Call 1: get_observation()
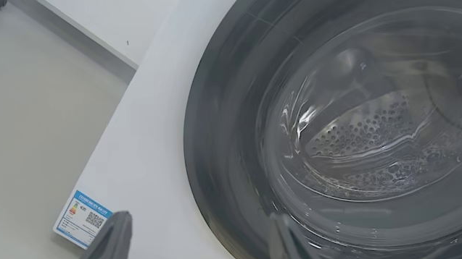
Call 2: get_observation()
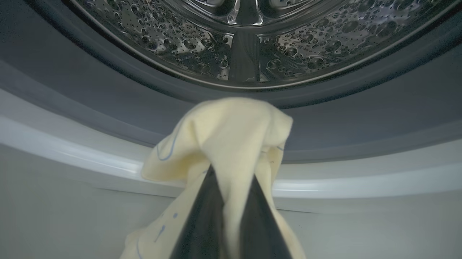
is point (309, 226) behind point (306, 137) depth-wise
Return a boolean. true
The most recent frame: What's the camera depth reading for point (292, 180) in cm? 22.8 centimeters
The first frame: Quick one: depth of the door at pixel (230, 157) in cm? 42.4 centimeters
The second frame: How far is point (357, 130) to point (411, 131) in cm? 3.2 centimeters
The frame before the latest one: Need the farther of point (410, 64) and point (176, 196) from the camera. point (176, 196)
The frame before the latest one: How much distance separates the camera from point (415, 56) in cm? 39.7 centimeters
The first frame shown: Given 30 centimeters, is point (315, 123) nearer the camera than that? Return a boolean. false
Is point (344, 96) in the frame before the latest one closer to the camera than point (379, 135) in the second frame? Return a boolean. false
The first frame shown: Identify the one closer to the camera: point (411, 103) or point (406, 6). point (406, 6)
